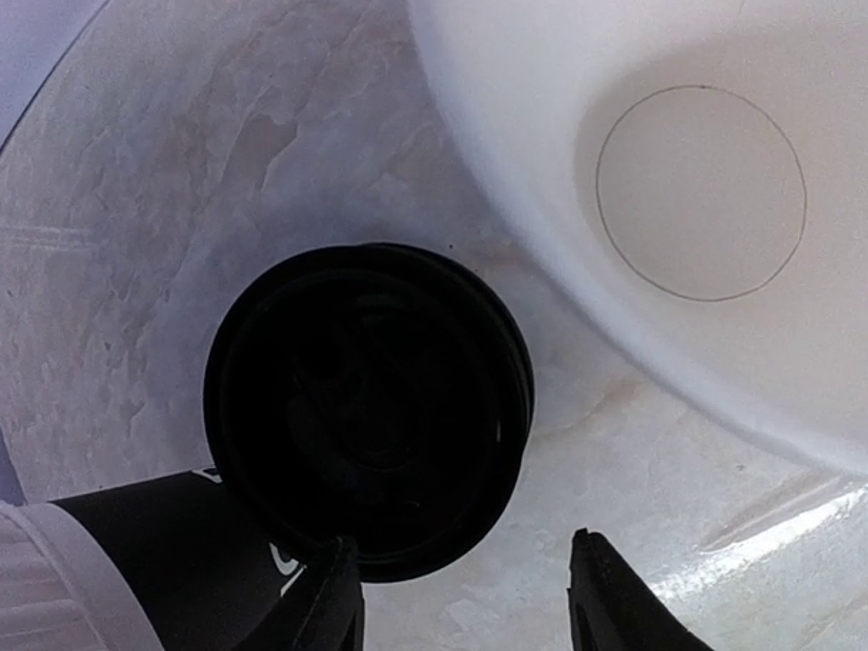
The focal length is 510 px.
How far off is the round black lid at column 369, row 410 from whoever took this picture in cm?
14.3
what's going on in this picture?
a gripper's two dark fingers are pointing in over a marble-look surface that has a round black dish, a large white bowl and a black and white container on it.
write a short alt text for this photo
top-down view of a round black dish between a big white bowl and a black and white container on a marbled surface.
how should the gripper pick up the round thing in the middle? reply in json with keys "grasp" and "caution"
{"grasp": "pinch the rim with one finger inside and one outside", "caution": "avoid bumping the things right next to it"}
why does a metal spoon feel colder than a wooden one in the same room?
metal conducts heat away from your hand faster than wood does, so it feels colder even at the same temperature.
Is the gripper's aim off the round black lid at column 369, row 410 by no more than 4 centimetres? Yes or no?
yes
